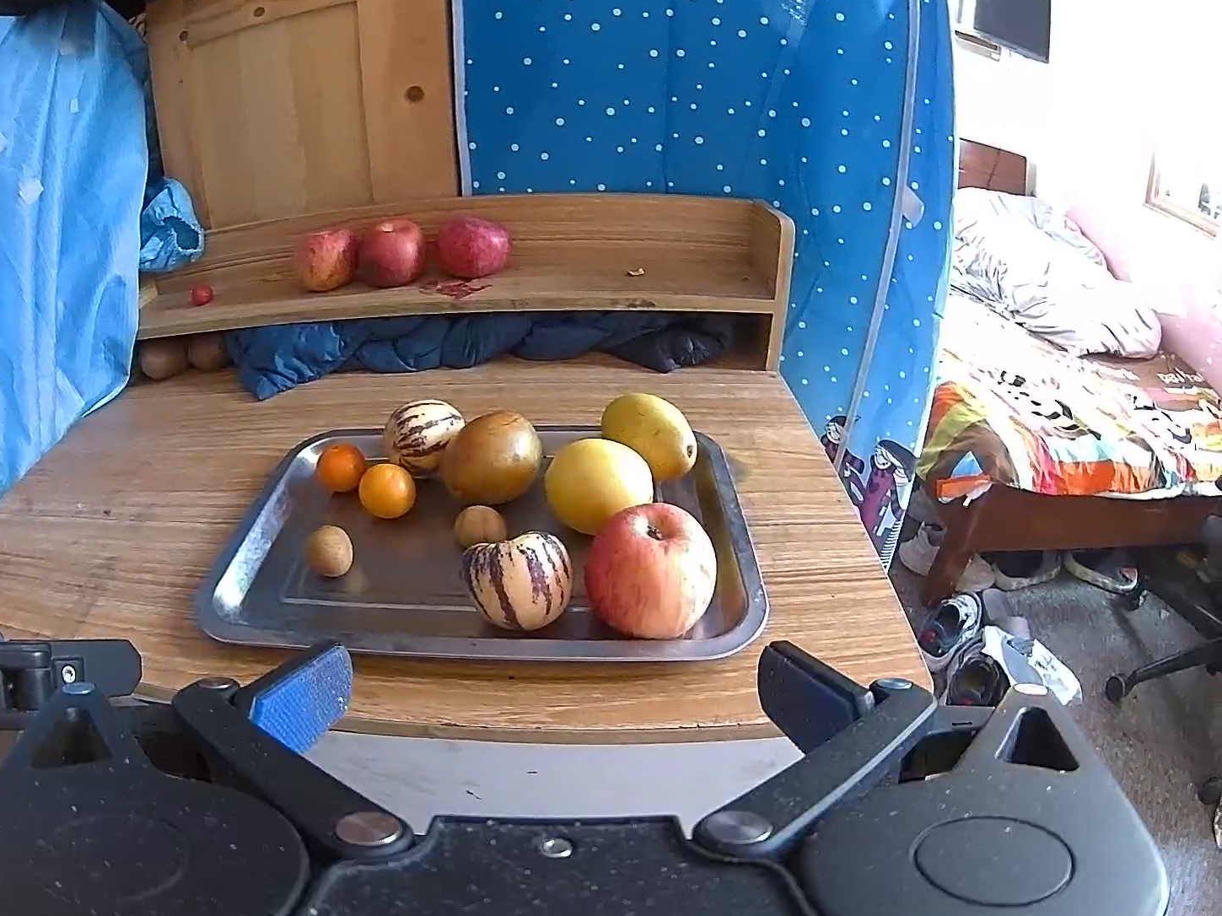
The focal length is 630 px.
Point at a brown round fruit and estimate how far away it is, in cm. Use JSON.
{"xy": [493, 458], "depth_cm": 36.6}
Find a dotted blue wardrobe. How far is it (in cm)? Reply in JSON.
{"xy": [675, 83], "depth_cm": 48.6}
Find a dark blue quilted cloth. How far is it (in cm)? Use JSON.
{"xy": [455, 340], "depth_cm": 55.1}
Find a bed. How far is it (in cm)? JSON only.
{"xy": [1071, 412], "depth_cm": 110.7}
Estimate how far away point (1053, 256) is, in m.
1.661
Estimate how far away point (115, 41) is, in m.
0.440
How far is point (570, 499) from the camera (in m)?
0.344
